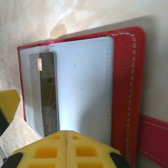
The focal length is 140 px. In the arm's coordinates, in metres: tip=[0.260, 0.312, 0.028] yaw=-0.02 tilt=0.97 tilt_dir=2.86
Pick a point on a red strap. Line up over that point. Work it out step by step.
Red strap: pixel (157, 136)
Spot straight below the gripper: (78, 132)
Error right in the image ~ 0.046 m
Error up in the image ~ 0.018 m (measured parallel to the ground, though from here the point appears below the landing spot)
Image right, in the arm's axes = (cos(yaw), sin(yaw)) = (cos(-0.02), sin(-0.02)) = (1.000, -0.020)
Image up, in the arm's axes = (-sin(yaw), cos(yaw)) = (0.020, 1.000)
Move = error right * image right + error up * image up = 0.046 * (1.000, -0.020) + 0.018 * (0.020, 1.000) = (0.046, 0.017) m
Goal = tip + move = (0.260, 0.312) + (0.046, 0.017) = (0.306, 0.329) m
Length of the move = sqrt(0.046**2 + 0.017**2) = 0.049 m
Lined up before the move (within 0.02 m)? 0.049 >= 0.02, so no
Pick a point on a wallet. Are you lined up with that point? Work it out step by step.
Wallet: pixel (127, 87)
Spot straight below the gripper: (78, 132)
Error right in the image ~ 0.030 m
Error up in the image ~ 0.040 m
Image right, in the arm's axes = (cos(yaw), sin(yaw)) = (cos(-0.02), sin(-0.02)) = (1.000, -0.020)
Image up, in the arm's axes = (-sin(yaw), cos(yaw)) = (0.020, 1.000)
Move = error right * image right + error up * image up = 0.030 * (1.000, -0.020) + 0.040 * (0.020, 1.000) = (0.031, 0.039) m
Goal = tip + move = (0.260, 0.312) + (0.031, 0.039) = (0.291, 0.351) m
Length of the move = sqrt(0.031**2 + 0.039**2) = 0.050 m
Lined up (within 0.02 m)? 0.050 >= 0.02, so no
